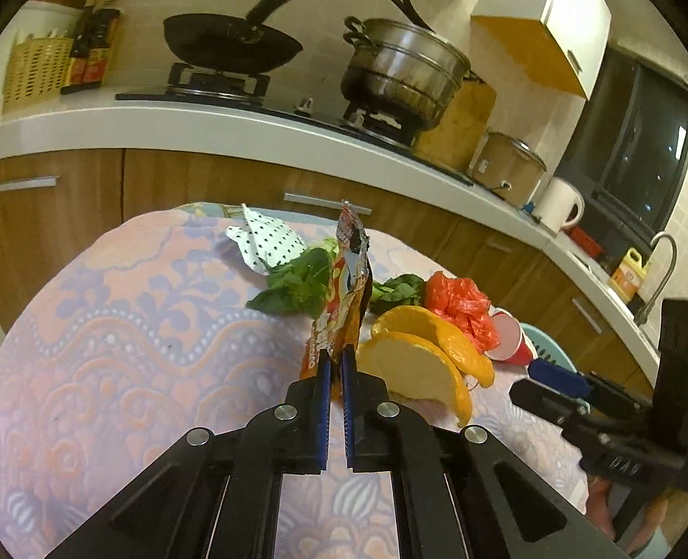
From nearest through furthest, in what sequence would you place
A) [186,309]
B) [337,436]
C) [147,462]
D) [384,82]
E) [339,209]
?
[147,462]
[337,436]
[186,309]
[339,209]
[384,82]

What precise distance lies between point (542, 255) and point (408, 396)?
32.88 inches

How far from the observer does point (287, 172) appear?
347 mm

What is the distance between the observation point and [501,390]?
0.792ft

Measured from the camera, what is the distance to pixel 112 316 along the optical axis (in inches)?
5.48

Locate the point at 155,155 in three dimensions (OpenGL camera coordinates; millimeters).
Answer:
(-227, 153, -259)

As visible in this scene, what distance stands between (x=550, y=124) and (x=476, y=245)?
982mm

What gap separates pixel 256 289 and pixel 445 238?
1.481 ft

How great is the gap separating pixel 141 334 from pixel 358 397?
14.8 cm

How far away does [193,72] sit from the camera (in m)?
0.402

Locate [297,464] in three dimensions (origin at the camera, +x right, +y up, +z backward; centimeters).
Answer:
(-1.2, -4.7, -6.0)

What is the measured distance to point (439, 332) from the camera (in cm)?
17.5

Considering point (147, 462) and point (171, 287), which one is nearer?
point (147, 462)

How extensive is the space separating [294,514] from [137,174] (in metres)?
0.380

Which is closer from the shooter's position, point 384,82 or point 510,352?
point 510,352

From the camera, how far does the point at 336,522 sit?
4.25 inches

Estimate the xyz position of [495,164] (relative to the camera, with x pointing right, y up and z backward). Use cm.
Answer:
(55.6, 42.4, -85.9)

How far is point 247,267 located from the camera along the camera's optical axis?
231 millimetres

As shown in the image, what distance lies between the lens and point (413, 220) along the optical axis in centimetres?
49.3

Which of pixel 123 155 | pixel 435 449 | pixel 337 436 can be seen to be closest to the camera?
pixel 435 449

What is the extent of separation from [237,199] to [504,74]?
1.317m

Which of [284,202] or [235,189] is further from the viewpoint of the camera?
[284,202]

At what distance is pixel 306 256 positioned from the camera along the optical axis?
0.207 m
